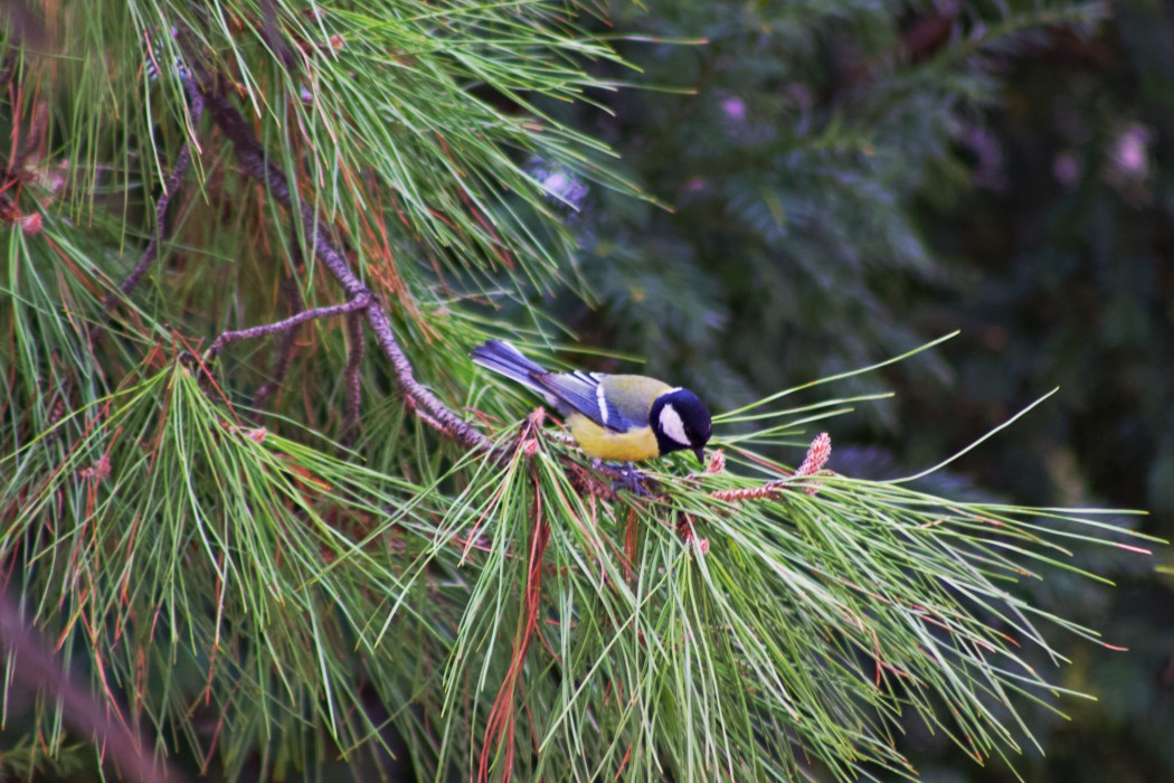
Operator: Would the brown branch at (332,262) go between two walls 0.03 m apart? Reply YES or NO.
Robot: YES.
Operator: width of the great tit in m? Roughly is fine.
Robot: 0.05 m.
Operator: Can you estimate how long the great tit is in m? Roughly is fine.
Robot: 0.14 m.
Operator: Not the pixel distance, the real one: how far is the reddish branch at (163,203) from the great tit at (609,406) in m? Roughly is fine.
Robot: 0.29 m.
